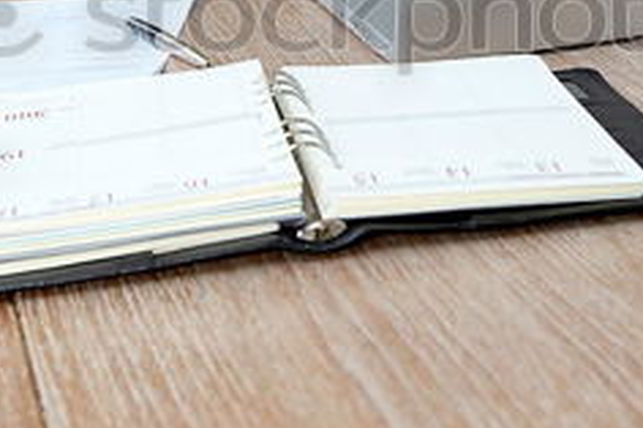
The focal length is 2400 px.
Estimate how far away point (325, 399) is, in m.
0.716
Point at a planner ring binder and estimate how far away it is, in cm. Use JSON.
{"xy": [298, 145], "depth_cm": 86.0}
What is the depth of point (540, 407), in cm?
70.6
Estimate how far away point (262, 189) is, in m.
0.816
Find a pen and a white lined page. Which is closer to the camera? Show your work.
Pen: pixel (167, 42), depth ≈ 105.8 cm
White lined page: pixel (453, 137), depth ≈ 86.9 cm
Comparison: 86.9 < 105.8
Answer: white lined page
